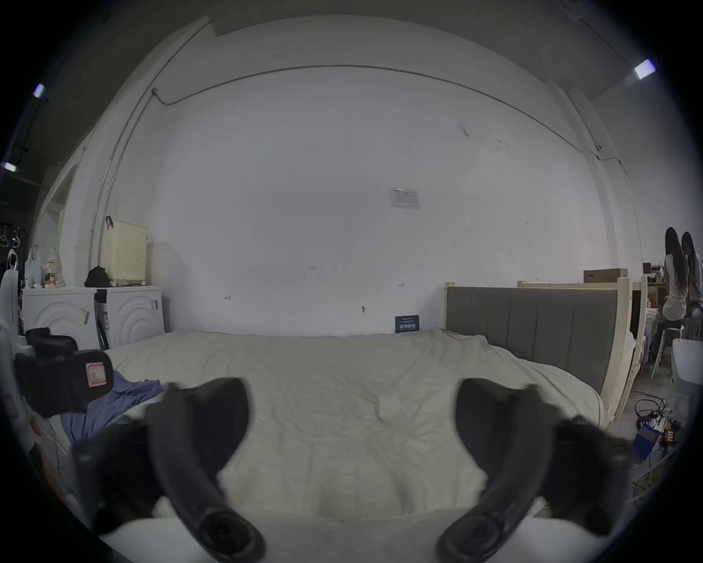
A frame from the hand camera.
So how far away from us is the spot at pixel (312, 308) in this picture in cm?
137 cm

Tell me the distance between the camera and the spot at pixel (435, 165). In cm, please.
145 cm

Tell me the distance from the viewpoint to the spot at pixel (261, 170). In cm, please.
138 cm

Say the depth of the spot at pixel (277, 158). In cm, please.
139 cm

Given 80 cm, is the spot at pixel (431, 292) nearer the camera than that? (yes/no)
no

